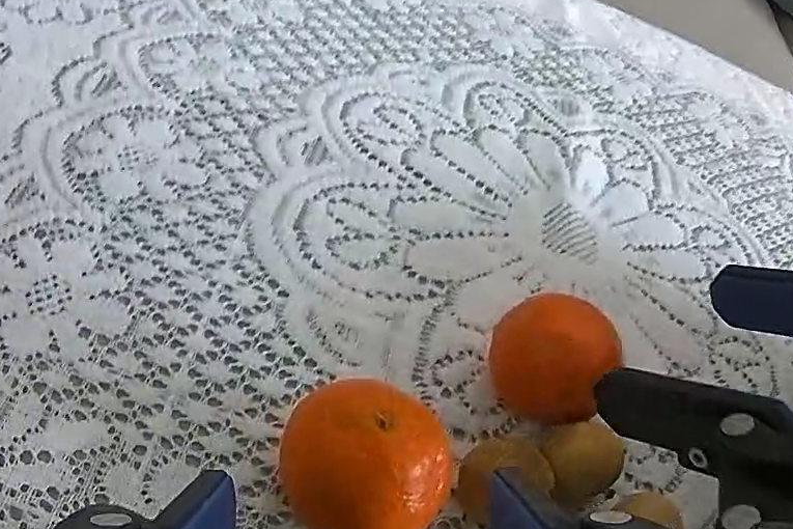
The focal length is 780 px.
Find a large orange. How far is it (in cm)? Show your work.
Pixel: (365, 468)
Opposite edges: (290, 416), (436, 514)
Apparent span = √((436 - 290)² + (514 - 416)²) = 176 px
Actual span ≈ 4.5 cm
Depth = focal length · actual span / apparent span = 780 · 4.5 / 176 = 19.9 cm
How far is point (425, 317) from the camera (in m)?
0.27
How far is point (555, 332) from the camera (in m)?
0.23
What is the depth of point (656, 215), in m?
0.35
